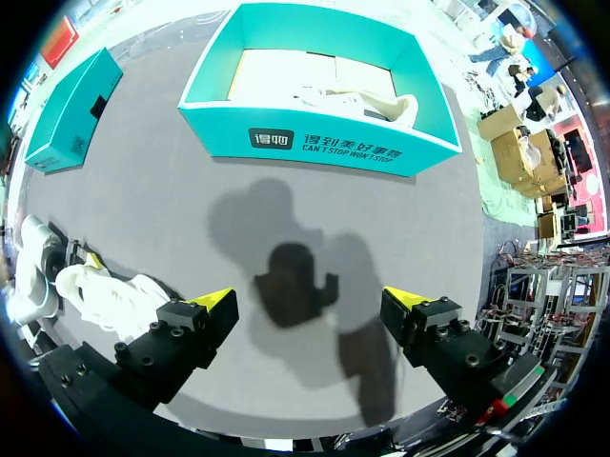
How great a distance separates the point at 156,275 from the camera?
0.261 metres

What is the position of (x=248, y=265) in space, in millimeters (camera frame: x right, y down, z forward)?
(-92, 69, 290)

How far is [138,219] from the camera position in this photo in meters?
0.265

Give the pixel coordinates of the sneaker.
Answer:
(105,286)

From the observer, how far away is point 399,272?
32.7cm

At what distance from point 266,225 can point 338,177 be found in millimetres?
140

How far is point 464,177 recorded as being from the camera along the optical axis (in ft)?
1.265

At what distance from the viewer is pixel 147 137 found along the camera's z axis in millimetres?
280

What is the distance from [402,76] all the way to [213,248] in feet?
1.664

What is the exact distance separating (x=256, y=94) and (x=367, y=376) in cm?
58.1

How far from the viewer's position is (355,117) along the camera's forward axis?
0.622ft

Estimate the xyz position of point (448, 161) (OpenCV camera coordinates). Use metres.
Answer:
(0.327, -0.136, 0.380)

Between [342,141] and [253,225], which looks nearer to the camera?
[342,141]

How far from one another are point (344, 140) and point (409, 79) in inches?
10.24

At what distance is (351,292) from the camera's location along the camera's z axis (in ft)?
1.016

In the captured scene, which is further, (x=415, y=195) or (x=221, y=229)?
(x=415, y=195)

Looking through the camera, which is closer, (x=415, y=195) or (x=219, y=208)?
(x=219, y=208)

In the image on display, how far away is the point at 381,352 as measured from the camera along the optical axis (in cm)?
30.5
